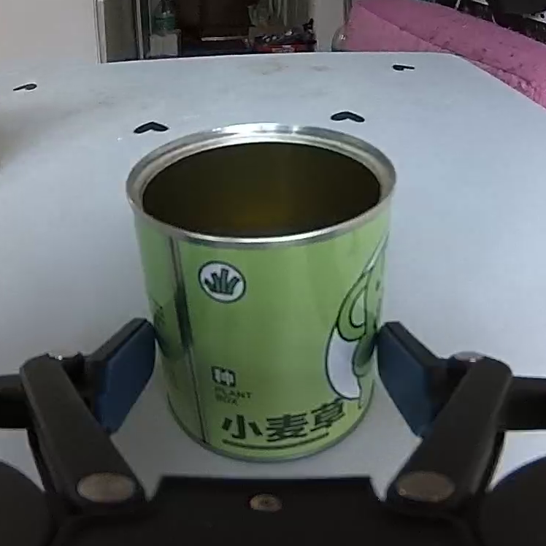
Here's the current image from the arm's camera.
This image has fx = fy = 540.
Tell me the width of the green tin cup in the real world. No need to be exact. Use a full sentence.
The estimated width of the green tin cup is 6 cm.
The green tin cup is how far from the camera? No need to be exact. Use a full sentence.
The green tin cup is at a depth of 12 cm.
Can you estimate how far the green tin cup seen at x=266, y=304 is from the pale blue table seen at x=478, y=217? No need to be exact. Use a full sentence.
The segment joining the pale blue table and the green tin cup has a length of 21 cm.
Before I go further, how long is the green tin cup? No need to be exact. Use a full sentence.
Along its longest axis, the green tin cup measures 10 cm.
